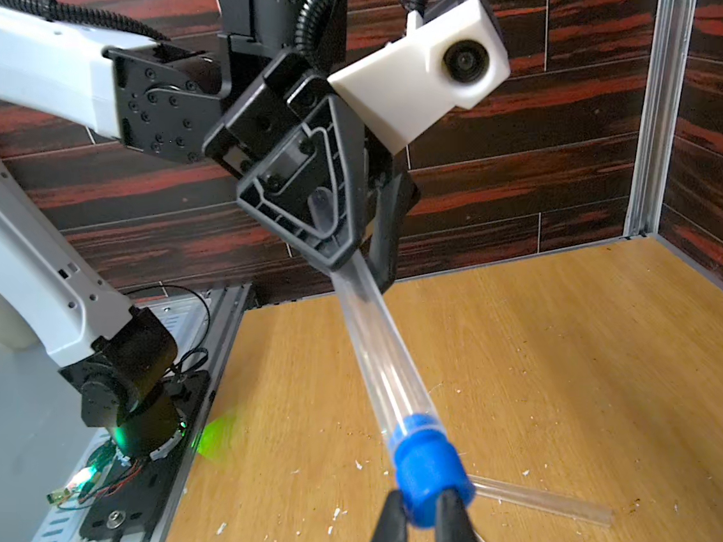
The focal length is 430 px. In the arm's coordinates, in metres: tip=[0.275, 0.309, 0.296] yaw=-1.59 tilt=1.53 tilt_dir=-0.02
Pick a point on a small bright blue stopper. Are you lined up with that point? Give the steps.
Small bright blue stopper: pixel (424, 466)
Where the gripper would land if lowered straight down: (414, 510)
Offset right in the picture ≈ 0.003 m
Offset up in the picture ≈ 0.005 m
Picture right, in the arm's axes = (cos(yaw), sin(yaw)) = (cos(-1.59), sin(-1.59)) = (-0.019, -1.000)
Picture up, in the arm's axes = (-sin(yaw), cos(yaw)) = (1.000, -0.019)
Move = offset right × picture right + offset up × picture up = 0.003 × (-0.019, -1.000) + 0.005 × (1.000, -0.019) = (0.005, -0.003) m
Goal = tip + move = (0.275, 0.309) + (0.005, -0.003) = (0.280, 0.306) m
Length of the move = √(0.005² + (-0.003)²) = 0.006 m
Lined up (within 0.02 m)? 0.006 < 0.02, so yes
